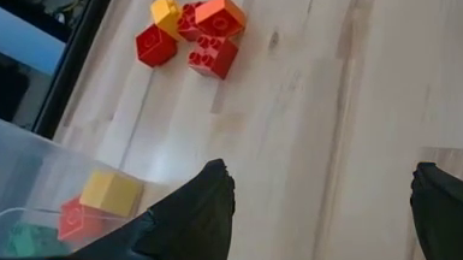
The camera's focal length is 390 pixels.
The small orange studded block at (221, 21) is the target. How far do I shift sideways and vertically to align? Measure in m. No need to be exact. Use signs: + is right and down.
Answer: (-0.07, -0.01)
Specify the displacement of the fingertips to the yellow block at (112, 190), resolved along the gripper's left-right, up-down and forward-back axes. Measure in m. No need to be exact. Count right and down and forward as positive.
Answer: (-0.16, 0.12, 0.18)
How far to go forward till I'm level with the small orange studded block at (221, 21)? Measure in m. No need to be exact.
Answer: 0.25
